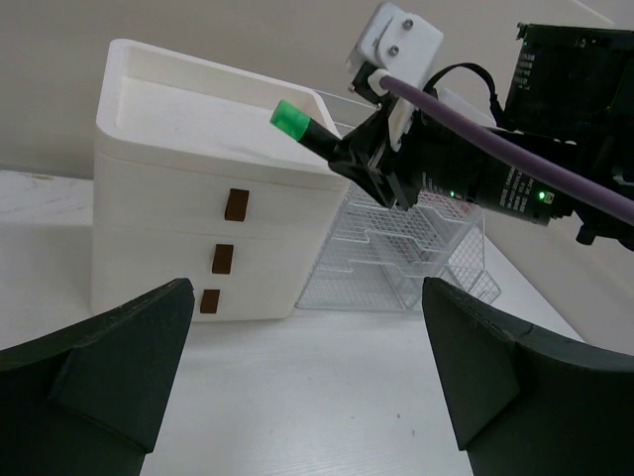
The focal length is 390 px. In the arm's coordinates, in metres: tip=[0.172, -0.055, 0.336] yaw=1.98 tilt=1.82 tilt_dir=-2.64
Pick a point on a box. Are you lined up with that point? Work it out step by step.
Box: at (199, 228)
Going straight down, the gripper lands: below the image
Gap right in the image ≈ -0.072 m
Gap up in the image ≈ 0.239 m
Image right, in the arm's axes = (cos(yaw), sin(yaw)) = (cos(1.98), sin(1.98)) = (-0.398, 0.917)
Image up, in the arm's axes = (-sin(yaw), cos(yaw)) = (-0.917, -0.398)
Move = gap right * image right + gap up * image up = -0.072 * (-0.398, 0.917) + 0.239 * (-0.917, -0.398) = (-0.191, -0.161) m
Target = tip + move = (0.172, -0.055) + (-0.191, -0.161) = (-0.019, -0.216) m
Distance to move = sqrt((-0.191)^2 + (-0.161)^2) = 0.250 m
Lined up (within 0.02 m)? 0.250 >= 0.02, so no
